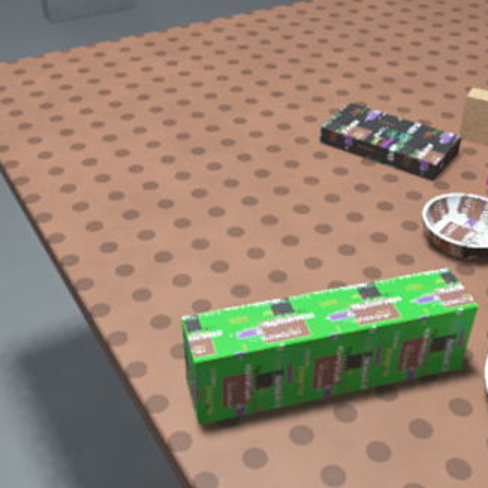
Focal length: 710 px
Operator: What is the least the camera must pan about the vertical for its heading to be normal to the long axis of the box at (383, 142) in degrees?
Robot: 35
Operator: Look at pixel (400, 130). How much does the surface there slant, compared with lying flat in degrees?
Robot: 0
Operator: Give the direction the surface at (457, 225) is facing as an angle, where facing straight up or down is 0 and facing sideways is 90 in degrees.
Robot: 1
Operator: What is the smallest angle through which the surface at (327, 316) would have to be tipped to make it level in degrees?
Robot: 0
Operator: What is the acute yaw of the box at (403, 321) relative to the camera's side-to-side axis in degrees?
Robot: 15
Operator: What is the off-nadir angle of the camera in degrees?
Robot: 52
